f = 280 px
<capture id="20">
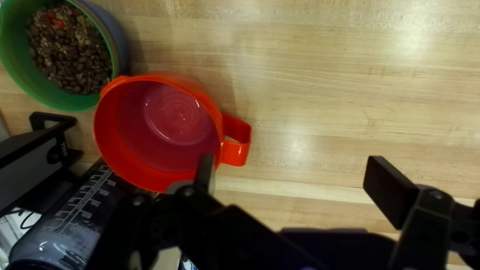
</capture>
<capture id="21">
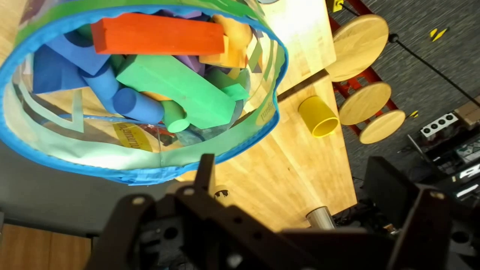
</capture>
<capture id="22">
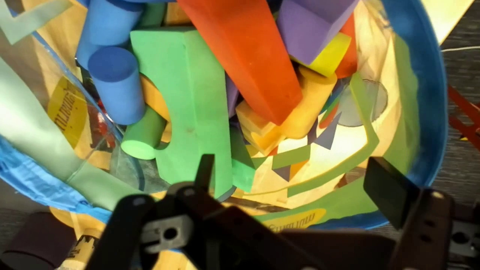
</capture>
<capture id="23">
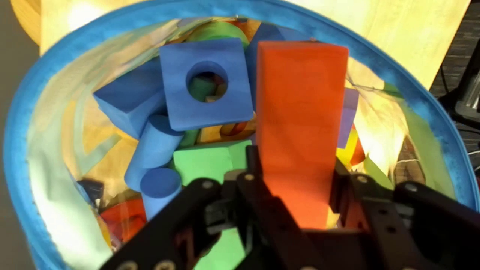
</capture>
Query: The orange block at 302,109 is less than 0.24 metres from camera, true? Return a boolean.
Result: True
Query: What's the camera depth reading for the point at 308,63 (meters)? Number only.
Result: 0.13
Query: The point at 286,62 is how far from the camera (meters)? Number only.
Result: 0.13
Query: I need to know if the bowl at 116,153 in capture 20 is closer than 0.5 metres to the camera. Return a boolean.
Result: True
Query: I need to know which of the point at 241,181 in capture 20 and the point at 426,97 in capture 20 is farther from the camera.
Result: point at 241,181 in capture 20
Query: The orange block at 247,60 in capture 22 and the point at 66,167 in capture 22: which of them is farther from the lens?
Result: point at 66,167 in capture 22
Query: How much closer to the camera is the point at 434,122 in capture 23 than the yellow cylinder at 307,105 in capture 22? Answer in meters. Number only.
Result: 0.14
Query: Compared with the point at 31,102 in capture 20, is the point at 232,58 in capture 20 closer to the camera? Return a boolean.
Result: True
